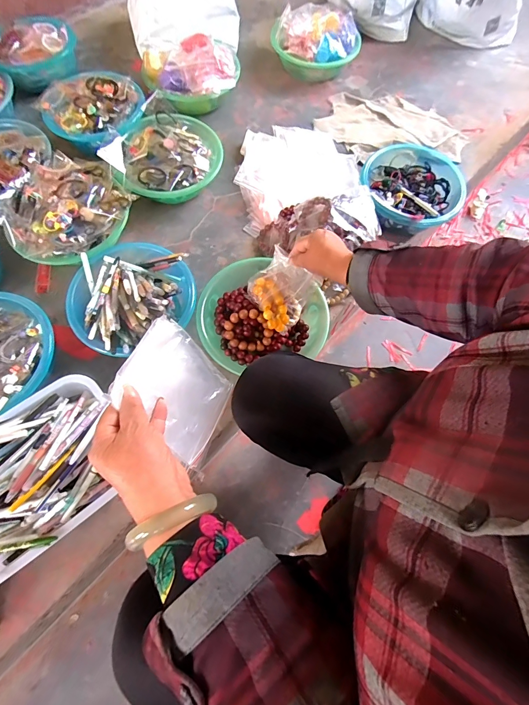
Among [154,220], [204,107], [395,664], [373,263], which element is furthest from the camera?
[204,107]

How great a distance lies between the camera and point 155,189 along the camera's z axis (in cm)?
70.3

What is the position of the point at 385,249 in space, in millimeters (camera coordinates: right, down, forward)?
(157, -134, 437)

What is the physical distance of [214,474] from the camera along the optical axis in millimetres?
747

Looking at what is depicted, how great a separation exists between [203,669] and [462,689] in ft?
0.52

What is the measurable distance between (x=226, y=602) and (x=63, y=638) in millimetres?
660

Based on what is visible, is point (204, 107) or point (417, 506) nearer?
point (417, 506)

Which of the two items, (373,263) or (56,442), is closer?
(373,263)

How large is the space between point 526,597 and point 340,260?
423 mm

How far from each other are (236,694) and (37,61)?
1.25 meters

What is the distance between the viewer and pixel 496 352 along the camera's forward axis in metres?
0.24

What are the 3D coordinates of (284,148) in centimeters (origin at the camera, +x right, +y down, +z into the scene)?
(4.6, -48.3, 79.2)

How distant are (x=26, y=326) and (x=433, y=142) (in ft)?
3.41

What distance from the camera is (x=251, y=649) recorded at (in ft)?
0.73

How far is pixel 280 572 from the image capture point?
279 millimetres

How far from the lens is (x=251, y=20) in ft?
3.50

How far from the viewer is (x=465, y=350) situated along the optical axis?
266 mm

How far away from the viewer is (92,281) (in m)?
0.62

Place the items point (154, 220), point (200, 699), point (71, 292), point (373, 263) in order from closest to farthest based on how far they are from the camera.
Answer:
point (200, 699)
point (373, 263)
point (71, 292)
point (154, 220)

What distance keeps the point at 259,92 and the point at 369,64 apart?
1.181 ft

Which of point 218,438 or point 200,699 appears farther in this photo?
point 218,438

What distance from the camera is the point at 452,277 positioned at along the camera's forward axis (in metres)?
0.37

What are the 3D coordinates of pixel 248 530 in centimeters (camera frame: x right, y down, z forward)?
(-3.4, 38.0, 71.5)
